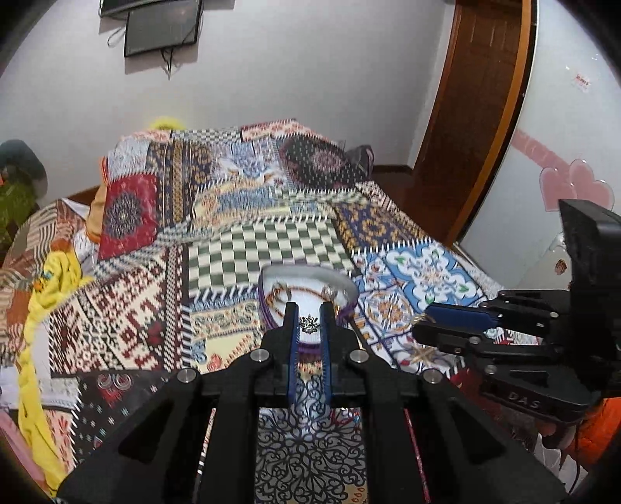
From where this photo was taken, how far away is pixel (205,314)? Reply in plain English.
22.5 centimeters or so.

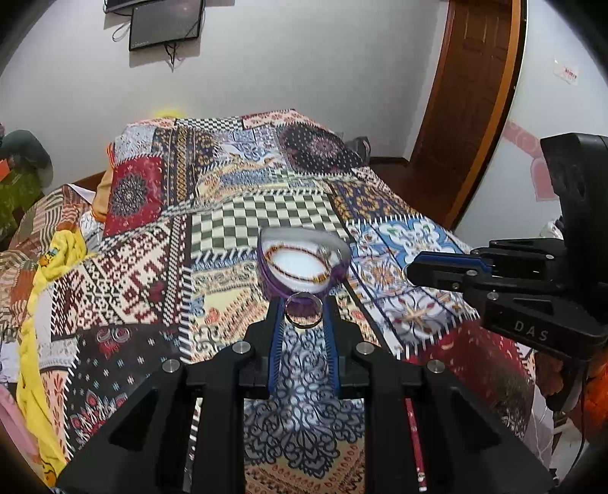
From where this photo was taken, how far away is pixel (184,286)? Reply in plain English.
22.6 centimeters or so.

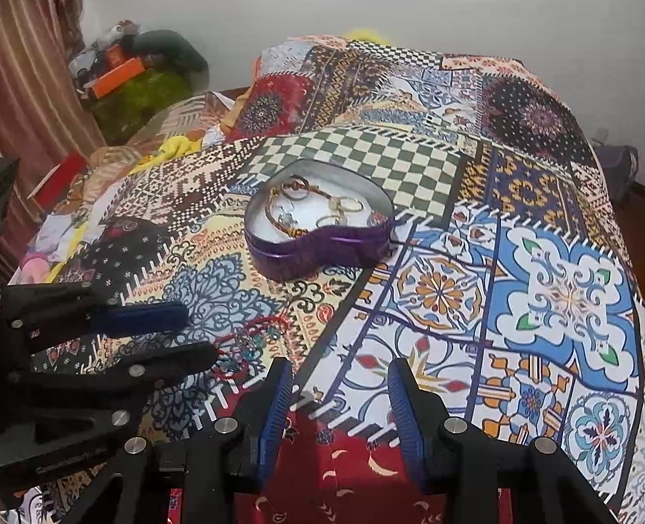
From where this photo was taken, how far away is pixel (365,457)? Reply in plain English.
11.0 centimeters or so.

